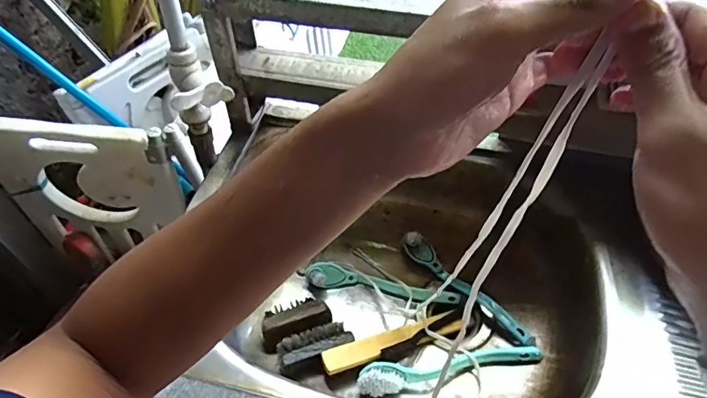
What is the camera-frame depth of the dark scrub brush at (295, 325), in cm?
66.1
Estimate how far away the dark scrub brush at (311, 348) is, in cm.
63.7
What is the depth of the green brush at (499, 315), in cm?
69.3
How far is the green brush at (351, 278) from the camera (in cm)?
70.9
